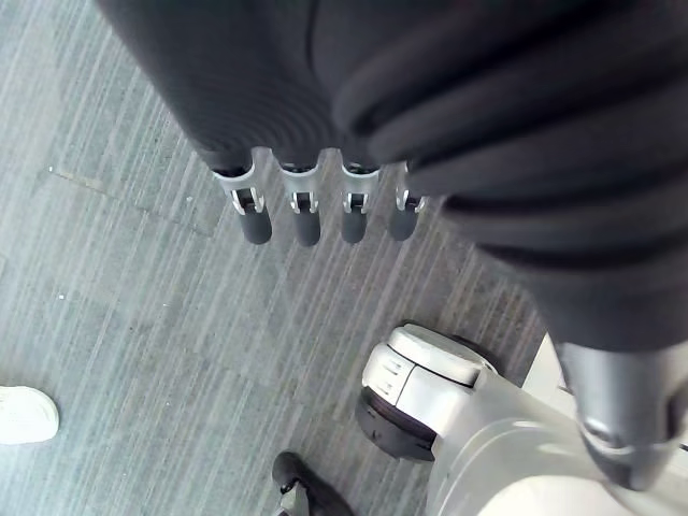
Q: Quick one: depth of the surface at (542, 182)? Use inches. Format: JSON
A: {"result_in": 2.5}
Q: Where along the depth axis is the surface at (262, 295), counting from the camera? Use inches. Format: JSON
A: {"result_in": 23.7}
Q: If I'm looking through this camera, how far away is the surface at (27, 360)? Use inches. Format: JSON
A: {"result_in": 26.8}
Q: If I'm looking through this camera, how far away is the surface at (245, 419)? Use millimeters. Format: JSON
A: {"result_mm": 616}
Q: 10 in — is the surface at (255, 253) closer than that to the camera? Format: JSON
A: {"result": false}
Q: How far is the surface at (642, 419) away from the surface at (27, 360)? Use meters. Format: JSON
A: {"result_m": 0.985}
